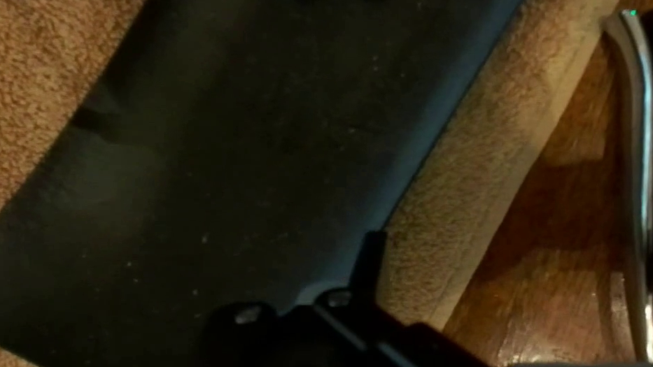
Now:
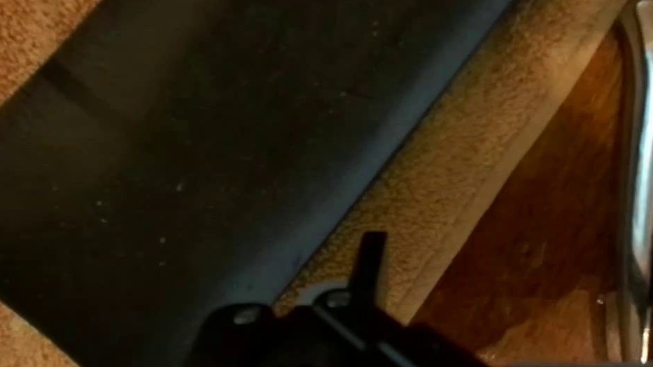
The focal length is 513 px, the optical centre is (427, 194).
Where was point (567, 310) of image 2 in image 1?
[586, 310]
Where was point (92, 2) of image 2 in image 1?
[92, 61]
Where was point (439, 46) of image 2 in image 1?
[440, 74]
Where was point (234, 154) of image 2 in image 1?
[253, 199]
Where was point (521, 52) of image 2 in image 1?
[518, 70]
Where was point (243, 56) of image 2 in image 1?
[251, 104]
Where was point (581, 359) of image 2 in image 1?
[603, 354]
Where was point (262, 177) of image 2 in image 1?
[283, 219]
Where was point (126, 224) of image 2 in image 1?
[158, 280]
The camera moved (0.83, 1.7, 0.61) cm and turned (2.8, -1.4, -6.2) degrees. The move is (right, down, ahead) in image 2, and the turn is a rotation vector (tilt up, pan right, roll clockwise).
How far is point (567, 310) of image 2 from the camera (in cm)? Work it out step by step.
Match in image 1: (586, 310)
Lens distortion: small
Without the rotation = (586, 310) rotated by (-2.8, 1.4, 6.2) degrees = (587, 355)
Parallax in y = 355 - 310 = 45 px
Pixels from centre = 355 - 194 = 161 px
Depth = (focal length * move down - pixels from centre * move ahead) / parallax = (513 * 1.7 - 161 * 0.61) / 45 = (872.1 - 98.21) / 45 = 773.89 / 45 = 17.2 cm
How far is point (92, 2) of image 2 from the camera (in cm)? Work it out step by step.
Match in image 1: (92, 61)
Lens distortion: small
Without the rotation = (92, 61) rotated by (-2.8, 1.4, 6.2) degrees = (128, 56)
Parallax in y = 56 - 2 = 54 px
Pixels from centre = 56 - 194 = -138 px
Depth = (focal length * move down - pixels from centre * move ahead) / parallax = (513 * 1.7 - (-138) * 0.61) / 54 = (872.1 - (-84.18)) / 54 = 956.28 / 54 = 17.7 cm
